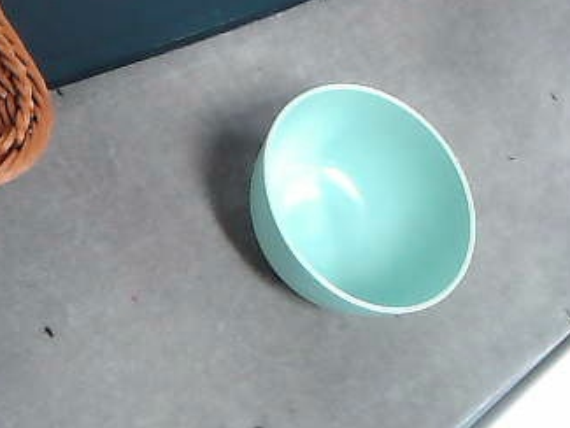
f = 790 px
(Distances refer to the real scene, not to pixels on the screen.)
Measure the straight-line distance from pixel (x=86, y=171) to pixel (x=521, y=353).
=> 0.271 metres
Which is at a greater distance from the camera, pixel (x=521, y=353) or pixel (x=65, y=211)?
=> Pixel (x=521, y=353)
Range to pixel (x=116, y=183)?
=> 0.391 metres
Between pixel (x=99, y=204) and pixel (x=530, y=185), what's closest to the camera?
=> Pixel (x=99, y=204)
